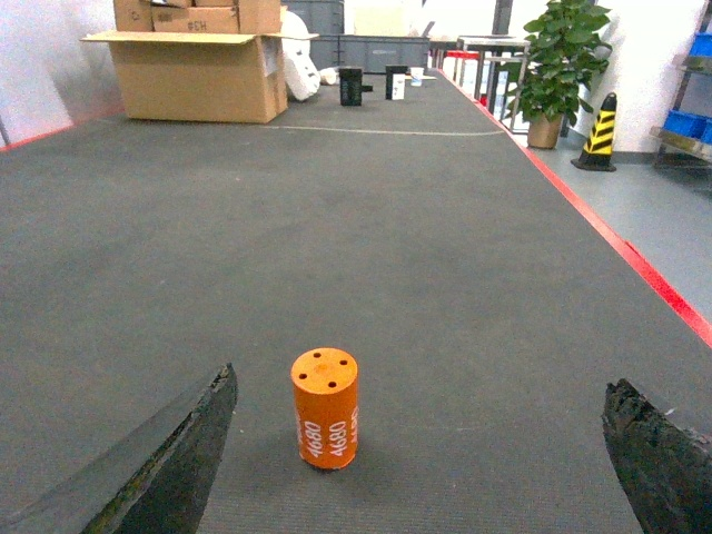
the cap measured length:
0.09 metres
the cap aperture needed:
0.04 metres
the cap z-depth:
0.29 metres
